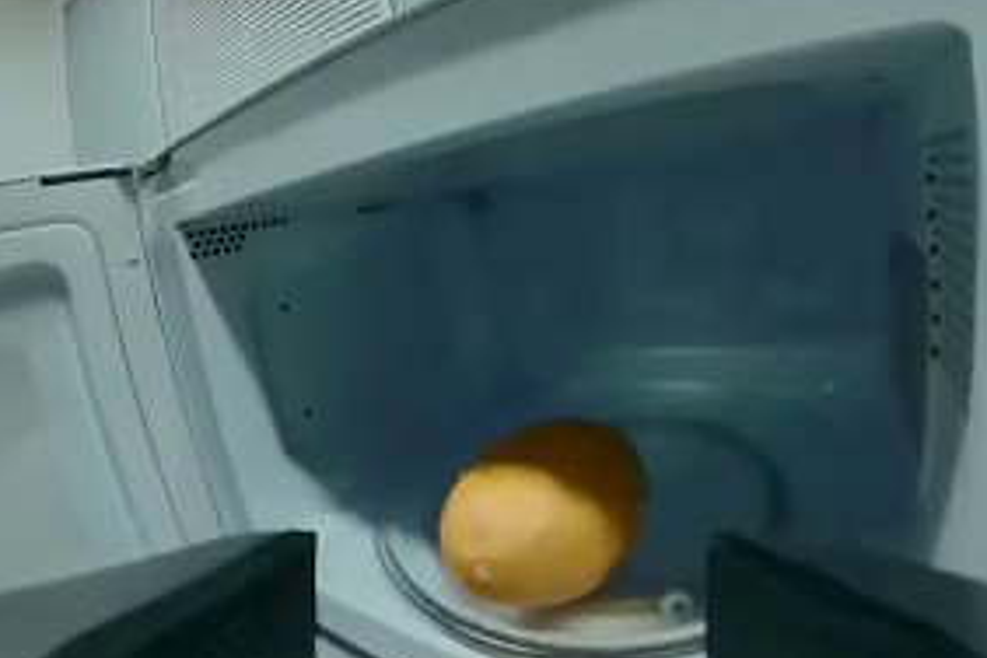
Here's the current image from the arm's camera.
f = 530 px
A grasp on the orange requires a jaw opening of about 7.2 centimeters.
